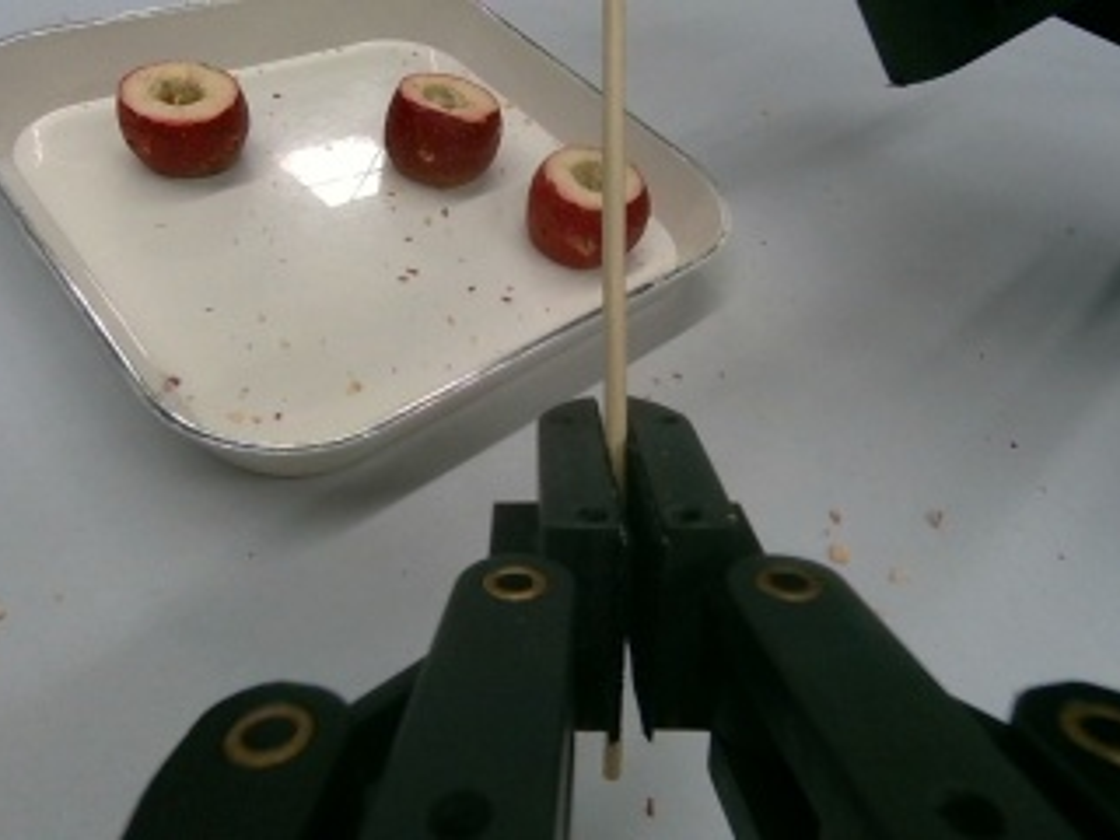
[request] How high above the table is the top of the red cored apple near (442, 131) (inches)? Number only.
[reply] 1.0
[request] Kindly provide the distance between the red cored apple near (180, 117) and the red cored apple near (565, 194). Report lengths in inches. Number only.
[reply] 3.6
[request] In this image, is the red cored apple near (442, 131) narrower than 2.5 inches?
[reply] Yes
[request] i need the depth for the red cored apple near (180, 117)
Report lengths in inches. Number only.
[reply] 6.9
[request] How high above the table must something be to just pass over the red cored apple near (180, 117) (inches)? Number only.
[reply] 0.9
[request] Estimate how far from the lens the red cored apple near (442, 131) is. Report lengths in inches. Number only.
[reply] 7.5
